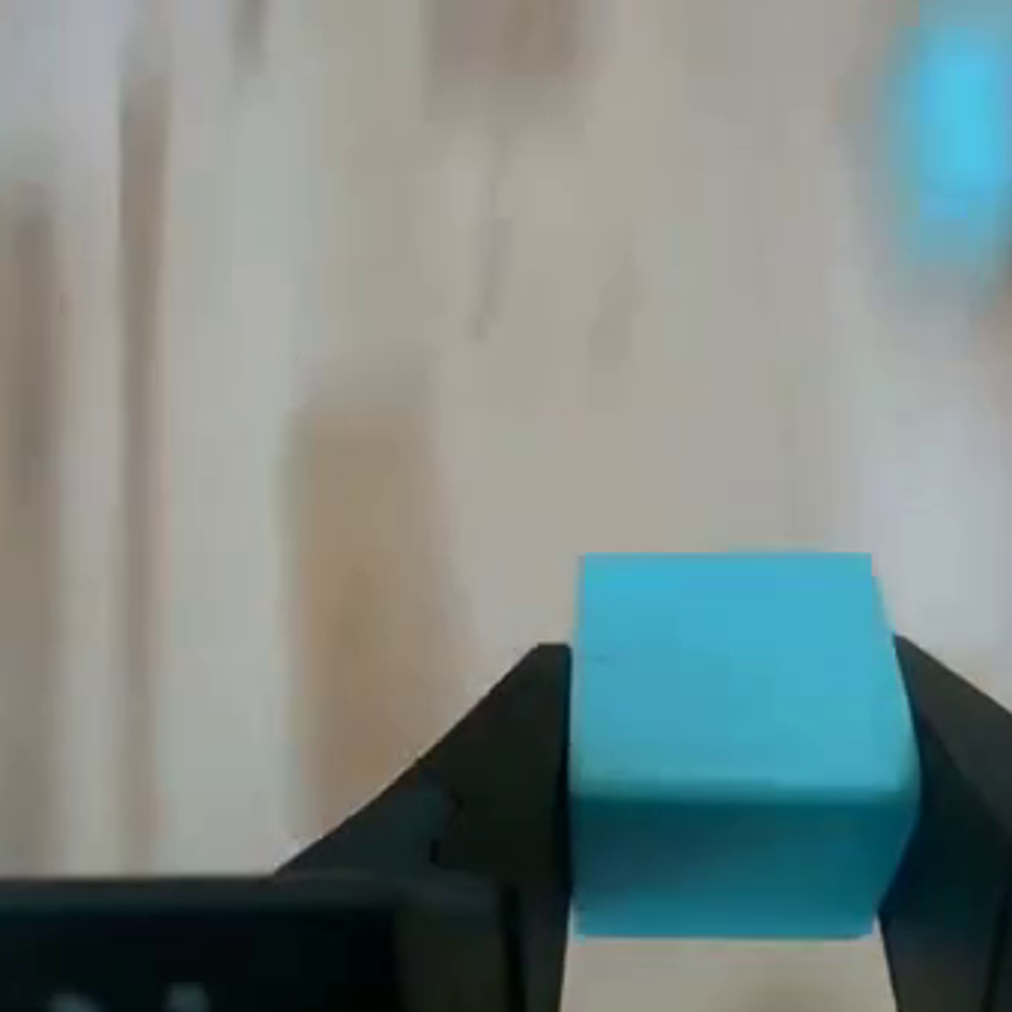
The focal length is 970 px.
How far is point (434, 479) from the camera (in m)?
0.234
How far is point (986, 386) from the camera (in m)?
0.226
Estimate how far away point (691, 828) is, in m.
0.077
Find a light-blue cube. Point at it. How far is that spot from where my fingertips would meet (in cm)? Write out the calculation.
Where the fingertips would meet: pixel (693, 688), depth ≈ 10.9 cm
Light-blue cube: pixel (741, 726), depth ≈ 7.9 cm
Ahead = object depth - fingertip depth = 7.9 - 10.9 = -3.0 cm
Right of the fingertips ≈ 0.1 cm
Down from the fingertips ≈ -0.2 cm
Straight-line distance = sqrt(ahead^2 + right^2 + down^2) = sqrt((-3.0)^2 + 0.1^2 + (-0.2)^2) = 3.0 cm
